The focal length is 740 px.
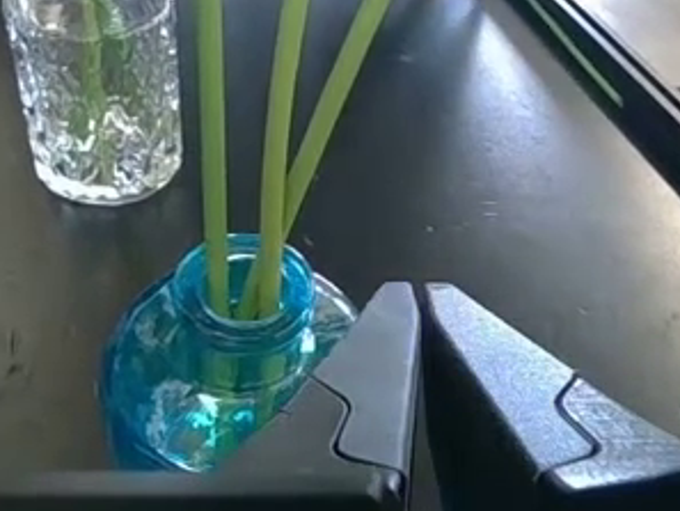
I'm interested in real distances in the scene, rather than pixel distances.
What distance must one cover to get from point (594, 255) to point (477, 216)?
2.12 inches

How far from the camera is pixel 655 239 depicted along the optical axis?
1.112ft

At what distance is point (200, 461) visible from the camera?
15.4cm

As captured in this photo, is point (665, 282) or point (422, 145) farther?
point (422, 145)

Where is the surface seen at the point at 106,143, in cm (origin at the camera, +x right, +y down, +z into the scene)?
(-9.4, -4.6, 30.2)

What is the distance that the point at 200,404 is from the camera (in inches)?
6.21

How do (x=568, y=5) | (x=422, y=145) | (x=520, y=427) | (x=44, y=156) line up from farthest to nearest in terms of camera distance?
(x=568, y=5)
(x=422, y=145)
(x=44, y=156)
(x=520, y=427)

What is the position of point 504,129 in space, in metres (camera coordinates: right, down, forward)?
(0.086, -0.066, 0.384)

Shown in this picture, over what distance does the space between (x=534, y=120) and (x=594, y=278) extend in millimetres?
111

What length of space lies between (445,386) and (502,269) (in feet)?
0.77

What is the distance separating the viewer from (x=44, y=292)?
283 mm

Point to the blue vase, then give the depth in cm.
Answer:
[207,360], 15.7 cm

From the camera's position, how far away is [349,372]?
77 mm

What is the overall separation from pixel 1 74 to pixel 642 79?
34.0 cm

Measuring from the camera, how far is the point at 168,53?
294 mm

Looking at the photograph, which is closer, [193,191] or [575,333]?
[575,333]

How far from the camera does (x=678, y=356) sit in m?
0.29

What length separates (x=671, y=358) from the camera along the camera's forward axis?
0.29m
